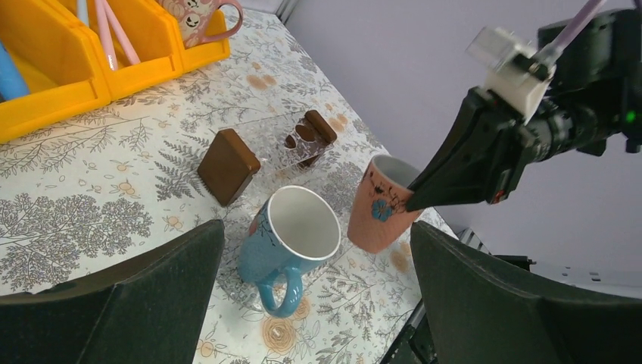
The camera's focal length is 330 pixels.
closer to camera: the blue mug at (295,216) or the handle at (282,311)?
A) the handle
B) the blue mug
A
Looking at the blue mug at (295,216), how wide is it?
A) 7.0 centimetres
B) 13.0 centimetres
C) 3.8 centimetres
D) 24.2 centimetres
A
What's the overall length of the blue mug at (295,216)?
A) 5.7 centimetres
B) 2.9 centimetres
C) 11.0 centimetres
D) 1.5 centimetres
C
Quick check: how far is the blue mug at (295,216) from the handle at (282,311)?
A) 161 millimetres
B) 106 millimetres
B
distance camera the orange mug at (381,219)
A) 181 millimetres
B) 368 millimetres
B
